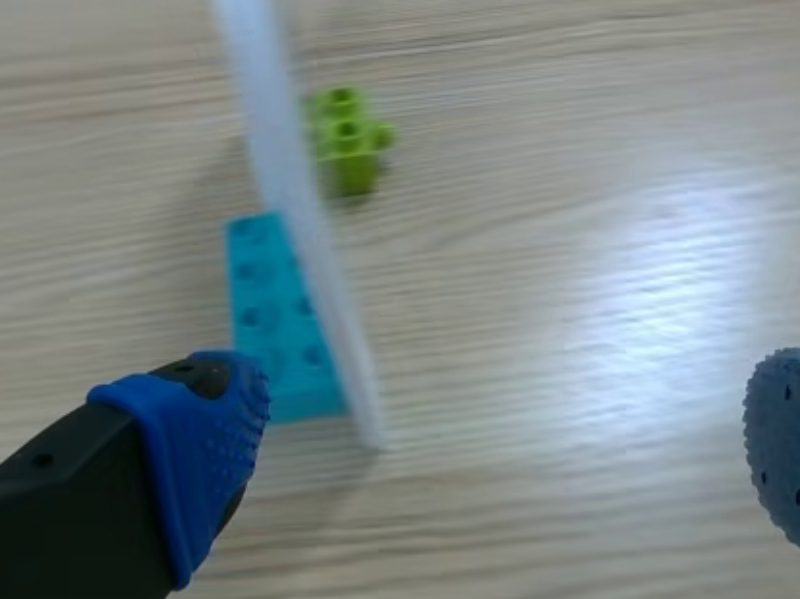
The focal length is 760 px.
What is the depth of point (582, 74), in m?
0.296
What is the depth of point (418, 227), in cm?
26.3
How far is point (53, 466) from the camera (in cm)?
8.1
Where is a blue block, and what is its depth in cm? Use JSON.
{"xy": [279, 333], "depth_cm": 22.0}
